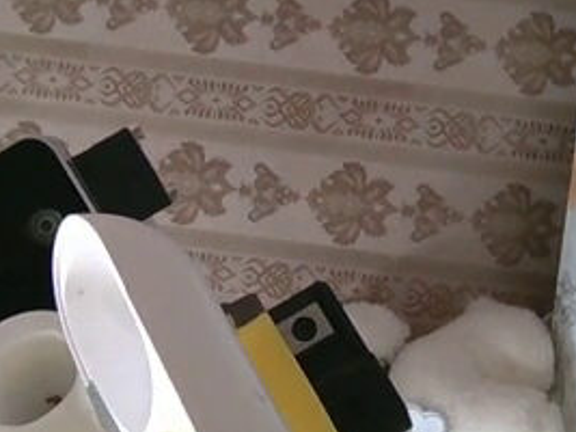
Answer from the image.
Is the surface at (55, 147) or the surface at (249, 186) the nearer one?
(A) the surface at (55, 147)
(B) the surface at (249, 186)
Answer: A
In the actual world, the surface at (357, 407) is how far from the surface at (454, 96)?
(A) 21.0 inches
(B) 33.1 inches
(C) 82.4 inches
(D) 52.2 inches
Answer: A
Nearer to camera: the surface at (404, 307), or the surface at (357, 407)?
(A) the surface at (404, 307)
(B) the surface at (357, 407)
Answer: B
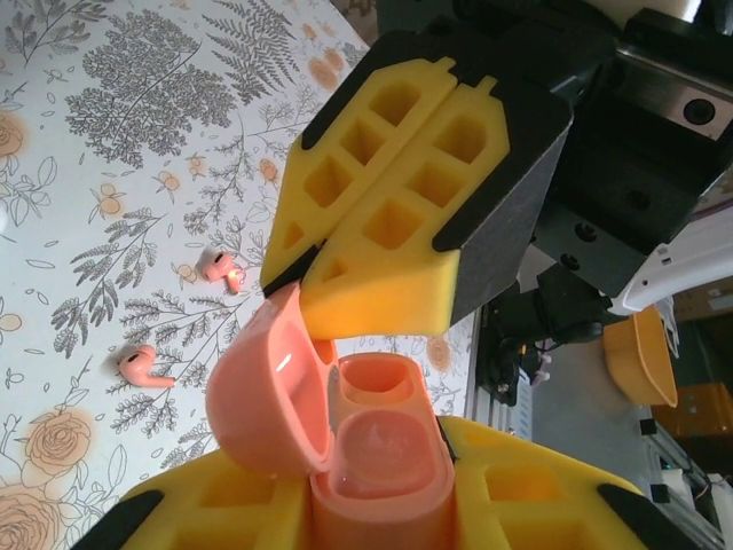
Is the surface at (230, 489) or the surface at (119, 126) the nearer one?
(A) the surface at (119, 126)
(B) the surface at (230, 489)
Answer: B
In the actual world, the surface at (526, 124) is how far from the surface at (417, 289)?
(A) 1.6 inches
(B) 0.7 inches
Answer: A
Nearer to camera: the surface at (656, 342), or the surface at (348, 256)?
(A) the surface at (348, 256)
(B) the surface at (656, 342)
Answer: A
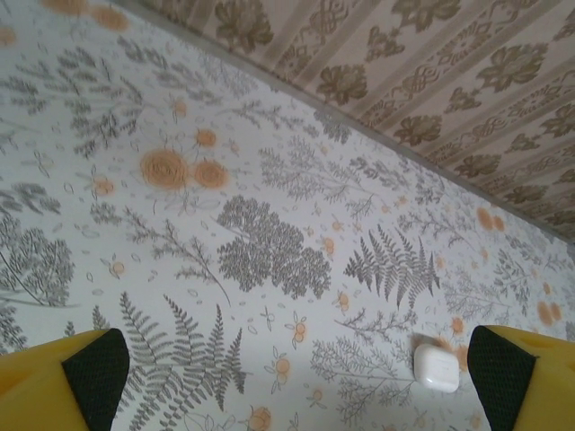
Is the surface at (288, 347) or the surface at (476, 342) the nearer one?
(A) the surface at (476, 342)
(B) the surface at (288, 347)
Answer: A
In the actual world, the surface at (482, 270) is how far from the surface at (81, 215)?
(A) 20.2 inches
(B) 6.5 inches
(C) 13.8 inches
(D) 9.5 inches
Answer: A
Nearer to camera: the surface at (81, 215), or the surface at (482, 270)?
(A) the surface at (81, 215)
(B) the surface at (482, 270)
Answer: A
